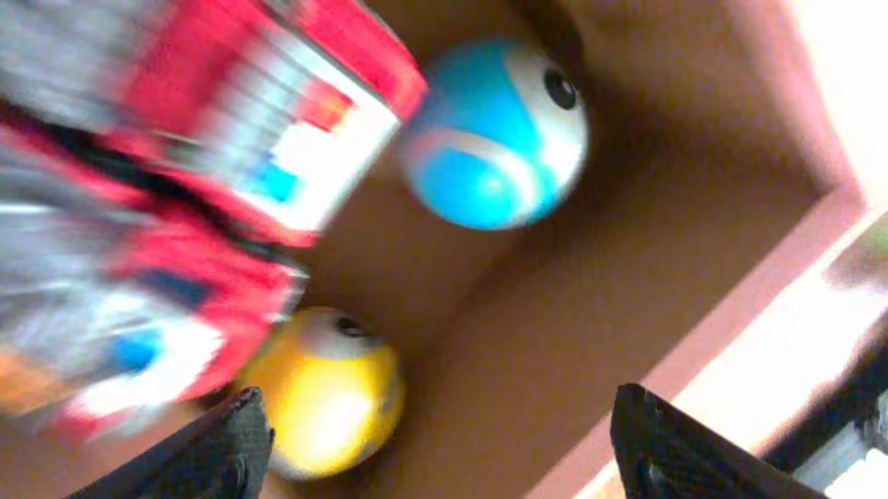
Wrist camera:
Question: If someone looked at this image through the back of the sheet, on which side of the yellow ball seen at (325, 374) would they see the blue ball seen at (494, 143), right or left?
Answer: left

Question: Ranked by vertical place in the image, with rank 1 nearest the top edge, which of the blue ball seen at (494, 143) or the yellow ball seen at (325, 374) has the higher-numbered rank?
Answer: the yellow ball

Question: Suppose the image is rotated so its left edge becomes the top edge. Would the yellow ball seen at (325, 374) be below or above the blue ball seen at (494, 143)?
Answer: above

